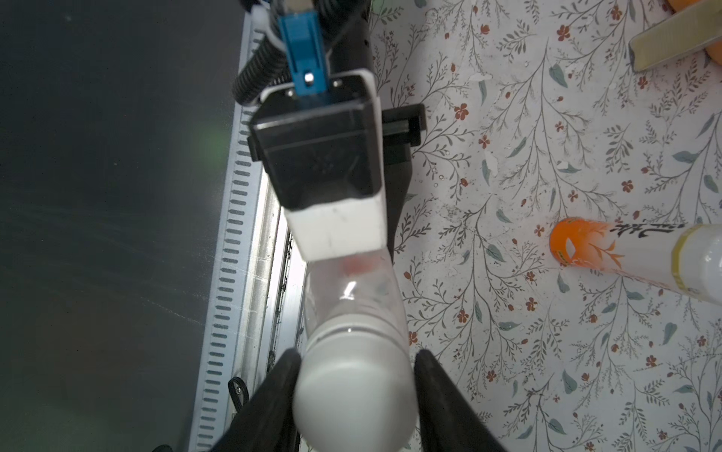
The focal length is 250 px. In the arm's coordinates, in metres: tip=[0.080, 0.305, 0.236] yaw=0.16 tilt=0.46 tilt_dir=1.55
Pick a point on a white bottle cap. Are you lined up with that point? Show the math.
White bottle cap: pixel (353, 392)
Spot straight below the gripper: (359, 365)
Error right in the image ~ -0.004 m
Error up in the image ~ 0.005 m (as if seen from straight overhead; perspective puts the point's pixel below the landing spot)
Image right, in the arm's axes = (cos(yaw), sin(yaw)) = (cos(0.16), sin(0.16)) = (0.987, 0.159)
Image up, in the arm's axes = (-sin(yaw), cos(yaw)) = (-0.159, 0.987)
Move = error right * image right + error up * image up = -0.004 * (0.987, 0.159) + 0.005 * (-0.159, 0.987) = (-0.005, 0.004) m
New position = tip + move = (0.080, 0.305) + (-0.005, 0.004) = (0.075, 0.309) m
Length of the move = sqrt((-0.005)**2 + 0.004**2) = 0.006 m
Lined up (within 0.02 m)? 0.006 < 0.02, so yes
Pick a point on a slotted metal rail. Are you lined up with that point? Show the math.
Slotted metal rail: pixel (227, 274)
Spot straight below the gripper: (359, 365)
Error right in the image ~ -0.143 m
Error up in the image ~ -0.012 m (as if seen from straight overhead; perspective puts the point's pixel above the landing spot)
Image right, in the arm's axes = (cos(yaw), sin(yaw)) = (cos(0.16), sin(0.16)) = (0.987, 0.159)
Image up, in the arm's axes = (-sin(yaw), cos(yaw)) = (-0.159, 0.987)
Move = error right * image right + error up * image up = -0.143 * (0.987, 0.159) + (-0.012) * (-0.159, 0.987) = (-0.139, -0.035) m
New position = tip + move = (0.080, 0.305) + (-0.139, -0.035) = (-0.059, 0.270) m
Length of the move = sqrt((-0.139)**2 + (-0.035)**2) = 0.143 m
Lined up (within 0.02 m)? 0.143 >= 0.02, so no
